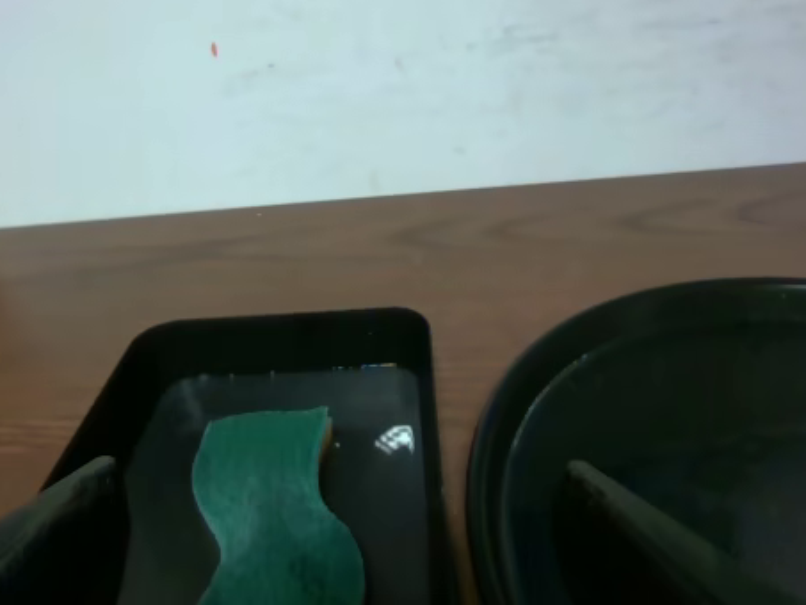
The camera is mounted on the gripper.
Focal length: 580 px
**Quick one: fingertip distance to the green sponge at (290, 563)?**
The green sponge at (290, 563) is 16 cm away.

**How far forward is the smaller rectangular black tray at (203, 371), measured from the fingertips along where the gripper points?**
About 25 cm along the axis.

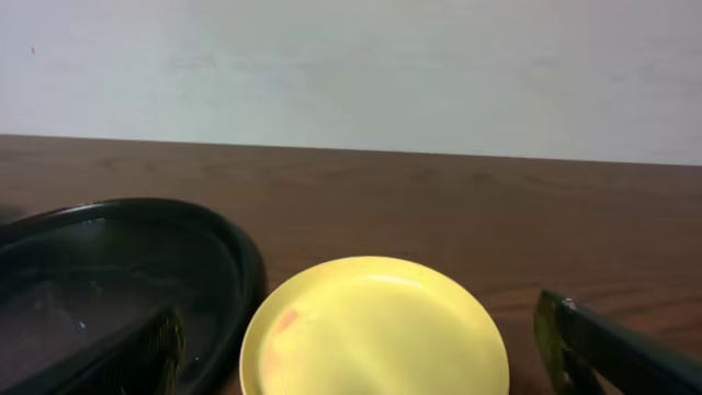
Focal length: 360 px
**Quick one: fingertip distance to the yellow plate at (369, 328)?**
The yellow plate at (369, 328) is 21 cm away.

